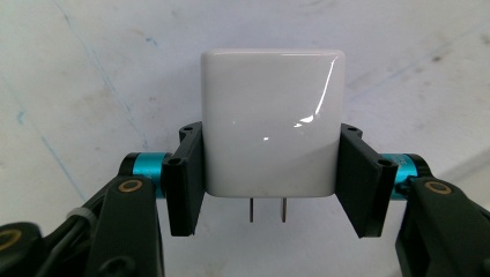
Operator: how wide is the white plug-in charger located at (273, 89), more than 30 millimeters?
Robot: yes
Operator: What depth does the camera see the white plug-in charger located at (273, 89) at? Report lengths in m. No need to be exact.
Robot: The white plug-in charger located at (273, 89) appears at a camera distance of 0.09 meters.
